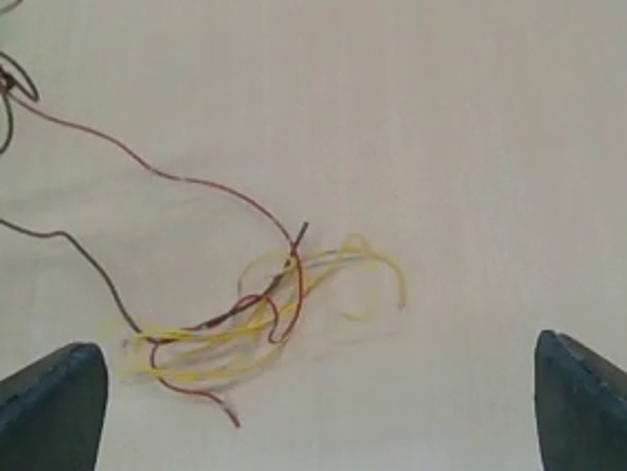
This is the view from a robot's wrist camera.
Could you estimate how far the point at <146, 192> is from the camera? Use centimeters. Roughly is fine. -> 42 centimeters.
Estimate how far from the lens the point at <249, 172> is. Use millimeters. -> 402 millimeters.
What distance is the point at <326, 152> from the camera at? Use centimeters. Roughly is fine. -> 39 centimeters.
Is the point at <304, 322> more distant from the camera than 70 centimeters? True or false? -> False.
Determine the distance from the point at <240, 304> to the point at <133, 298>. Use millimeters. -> 54 millimeters.
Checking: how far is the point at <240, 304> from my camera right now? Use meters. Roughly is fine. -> 0.37 meters.
